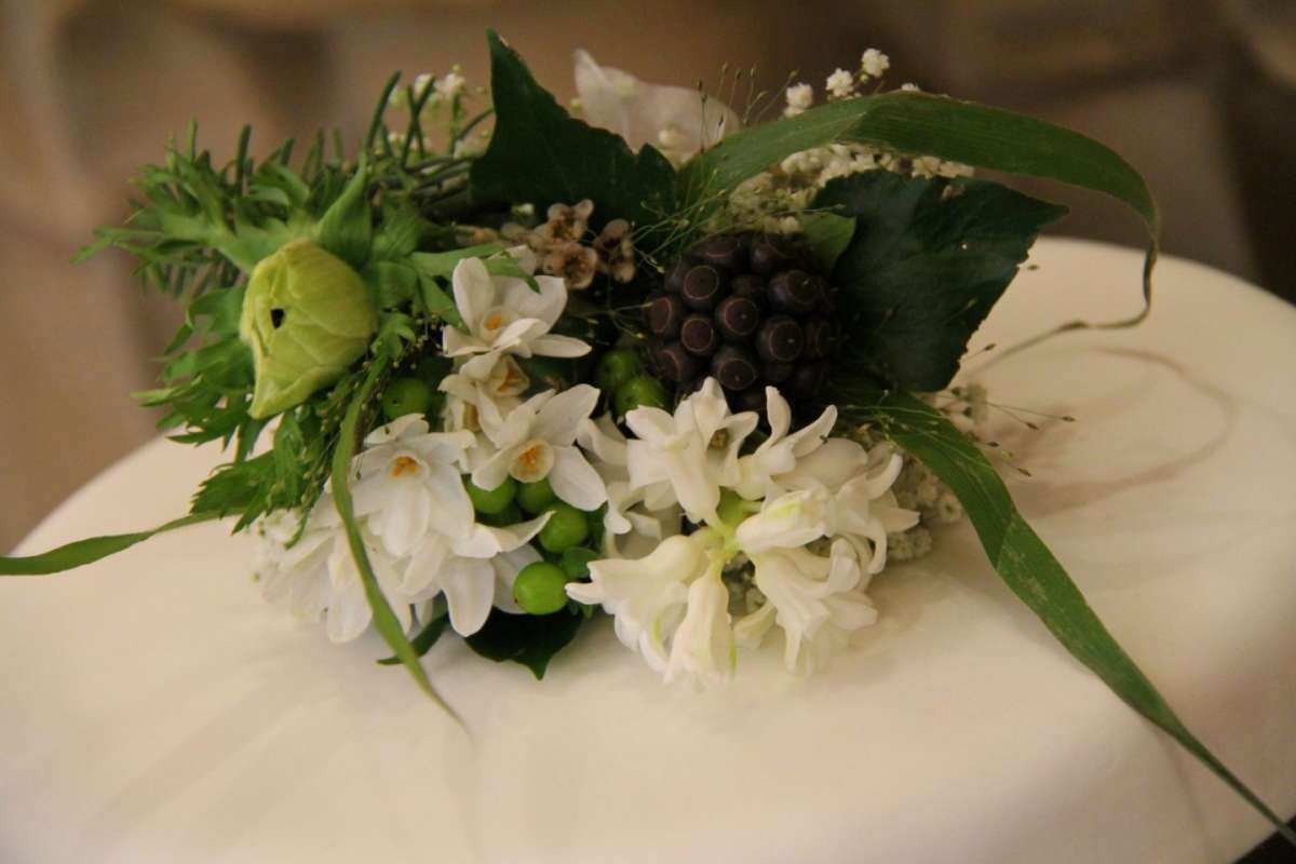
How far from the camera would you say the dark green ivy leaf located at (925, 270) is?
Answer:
about 41.8 centimetres
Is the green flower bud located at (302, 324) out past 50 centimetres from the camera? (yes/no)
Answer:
no
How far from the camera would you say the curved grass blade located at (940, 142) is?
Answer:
about 39.9 centimetres
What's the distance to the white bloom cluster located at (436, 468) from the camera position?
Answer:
about 40.6 centimetres
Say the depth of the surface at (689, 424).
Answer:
about 38.8 centimetres
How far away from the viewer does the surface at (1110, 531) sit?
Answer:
about 42.3 centimetres
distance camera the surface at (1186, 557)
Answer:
about 40.9 centimetres
